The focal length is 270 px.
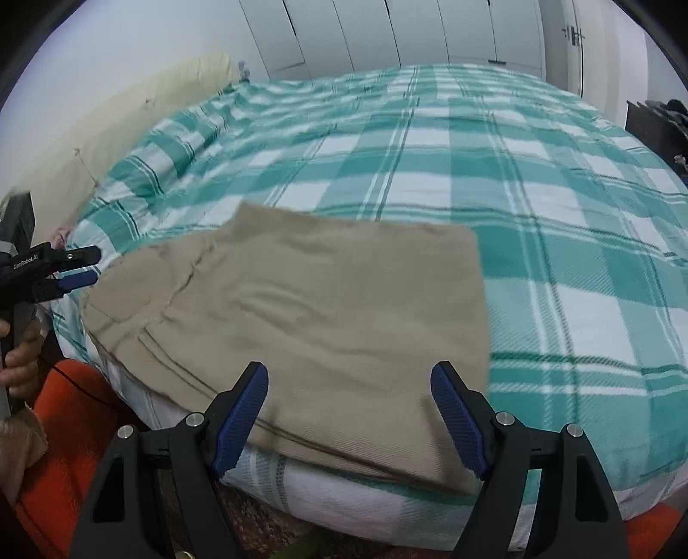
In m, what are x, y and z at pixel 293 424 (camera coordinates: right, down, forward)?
(-0.031, 0.074, 0.137)

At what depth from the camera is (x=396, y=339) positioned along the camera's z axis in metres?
0.162

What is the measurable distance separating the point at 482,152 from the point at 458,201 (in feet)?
0.494

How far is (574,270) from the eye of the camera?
174 mm

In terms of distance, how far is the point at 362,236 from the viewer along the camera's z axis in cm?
23.4

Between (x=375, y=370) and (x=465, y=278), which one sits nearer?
(x=375, y=370)

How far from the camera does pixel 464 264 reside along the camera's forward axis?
0.636 feet

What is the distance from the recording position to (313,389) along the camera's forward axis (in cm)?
15.2

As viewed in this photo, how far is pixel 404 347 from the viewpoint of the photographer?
157 mm

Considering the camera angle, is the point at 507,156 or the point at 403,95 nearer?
the point at 507,156

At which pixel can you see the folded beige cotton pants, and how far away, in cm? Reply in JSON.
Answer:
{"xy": [300, 310], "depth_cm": 19.6}

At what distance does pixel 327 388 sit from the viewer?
0.151 metres

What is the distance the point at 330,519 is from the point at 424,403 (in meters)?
0.110

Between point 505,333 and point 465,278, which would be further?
point 465,278

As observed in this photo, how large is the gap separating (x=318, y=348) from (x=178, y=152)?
2.776ft

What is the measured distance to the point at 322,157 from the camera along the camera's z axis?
0.422 meters

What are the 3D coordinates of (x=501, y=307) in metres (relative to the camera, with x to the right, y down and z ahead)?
(0.114, 0.009, 0.173)

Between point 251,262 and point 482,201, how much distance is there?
0.261 metres
